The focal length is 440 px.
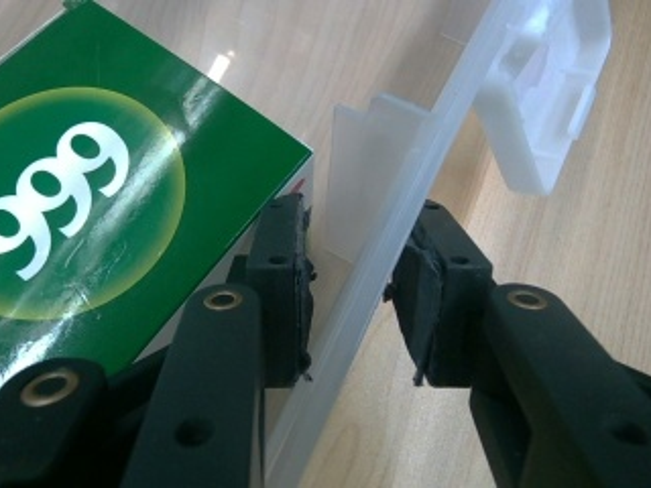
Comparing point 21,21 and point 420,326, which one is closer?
point 420,326

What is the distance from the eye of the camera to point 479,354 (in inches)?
3.15

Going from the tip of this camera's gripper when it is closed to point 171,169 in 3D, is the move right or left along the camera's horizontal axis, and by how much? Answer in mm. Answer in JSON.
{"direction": "left", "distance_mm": 43}

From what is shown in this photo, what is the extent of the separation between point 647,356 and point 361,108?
6.02 inches

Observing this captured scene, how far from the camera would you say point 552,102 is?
0.136 m

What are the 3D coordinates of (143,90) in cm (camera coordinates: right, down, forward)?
(-4.2, -3.6, 10.1)

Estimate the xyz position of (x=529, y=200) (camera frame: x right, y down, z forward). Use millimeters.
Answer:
(87, -19, 189)

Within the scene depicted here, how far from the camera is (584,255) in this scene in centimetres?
18.2

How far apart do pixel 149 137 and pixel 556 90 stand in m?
0.120

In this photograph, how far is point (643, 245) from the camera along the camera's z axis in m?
0.185

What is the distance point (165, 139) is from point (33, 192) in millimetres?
30

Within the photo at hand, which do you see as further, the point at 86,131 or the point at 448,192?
the point at 448,192

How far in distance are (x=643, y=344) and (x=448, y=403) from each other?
0.268ft

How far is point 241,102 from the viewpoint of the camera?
10.2 centimetres

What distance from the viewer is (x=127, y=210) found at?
0.092 meters

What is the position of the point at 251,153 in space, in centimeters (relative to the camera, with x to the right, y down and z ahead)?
(-1.7, -2.0, 9.8)

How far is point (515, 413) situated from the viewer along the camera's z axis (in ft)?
0.232

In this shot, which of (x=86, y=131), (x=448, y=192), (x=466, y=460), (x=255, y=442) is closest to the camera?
(x=255, y=442)

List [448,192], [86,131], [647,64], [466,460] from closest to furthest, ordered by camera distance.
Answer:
[86,131], [466,460], [448,192], [647,64]

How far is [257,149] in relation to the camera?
9.9 centimetres

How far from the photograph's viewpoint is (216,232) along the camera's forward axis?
0.303 feet

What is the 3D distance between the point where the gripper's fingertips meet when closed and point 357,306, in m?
0.037

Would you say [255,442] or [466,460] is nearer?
[255,442]

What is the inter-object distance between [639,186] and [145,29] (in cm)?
23.5

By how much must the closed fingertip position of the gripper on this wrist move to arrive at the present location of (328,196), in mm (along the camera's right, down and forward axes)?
(-8, -26, 70)

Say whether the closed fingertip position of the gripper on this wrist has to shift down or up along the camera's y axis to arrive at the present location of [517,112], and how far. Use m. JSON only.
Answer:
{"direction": "up", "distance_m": 0.038}

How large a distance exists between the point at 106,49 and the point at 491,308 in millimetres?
103
